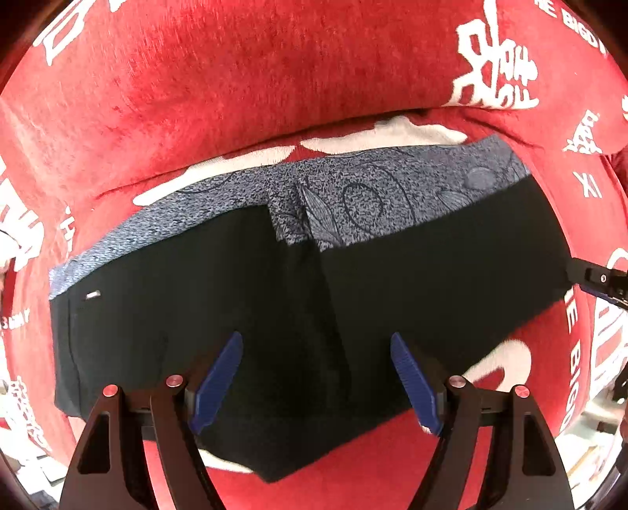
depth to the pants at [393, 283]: 134mm
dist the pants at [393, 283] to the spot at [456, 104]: 213mm
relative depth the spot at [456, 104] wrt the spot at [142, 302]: 39mm
